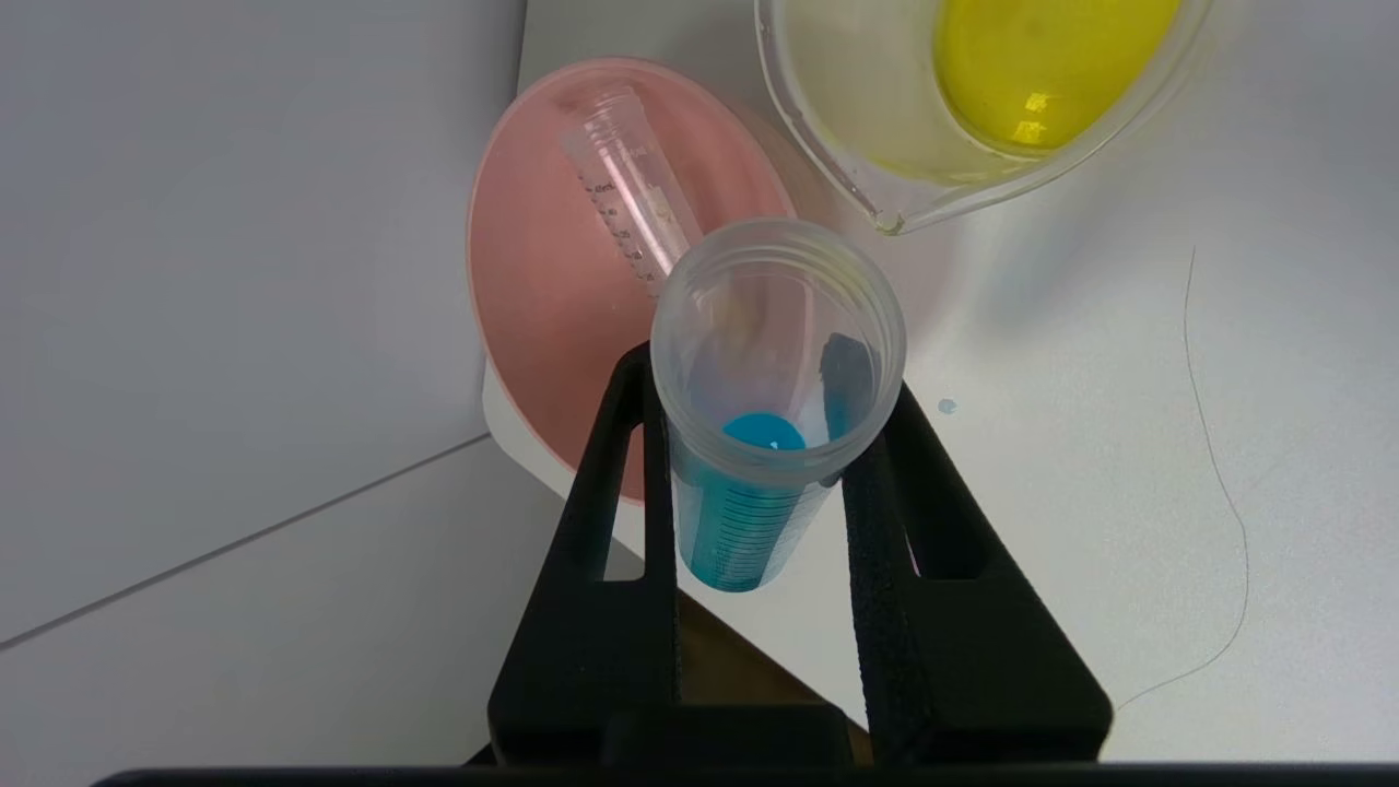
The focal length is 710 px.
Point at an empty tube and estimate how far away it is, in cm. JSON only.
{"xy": [630, 185], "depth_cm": 23.5}
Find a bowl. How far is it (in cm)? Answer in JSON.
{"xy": [526, 284], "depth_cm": 28.5}
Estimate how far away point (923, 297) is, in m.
0.253
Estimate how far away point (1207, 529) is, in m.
0.221
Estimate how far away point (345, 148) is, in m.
0.278
